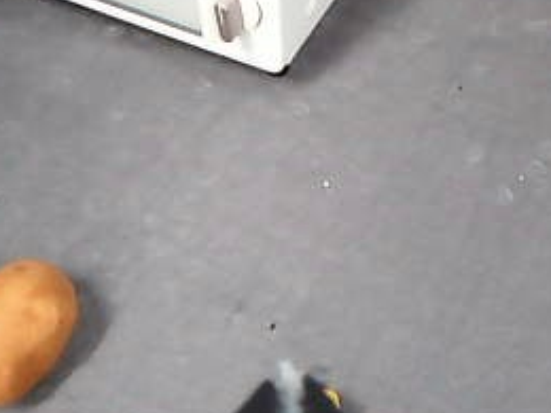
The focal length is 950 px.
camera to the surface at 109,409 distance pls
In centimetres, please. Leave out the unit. 54.9
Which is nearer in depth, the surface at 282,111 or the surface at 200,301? surface at 200,301
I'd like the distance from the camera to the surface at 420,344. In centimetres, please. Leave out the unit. 57.1
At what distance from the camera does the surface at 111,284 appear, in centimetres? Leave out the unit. 59.9
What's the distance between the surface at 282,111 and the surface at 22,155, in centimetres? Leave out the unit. 18.4
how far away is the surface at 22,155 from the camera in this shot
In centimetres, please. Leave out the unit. 66.2
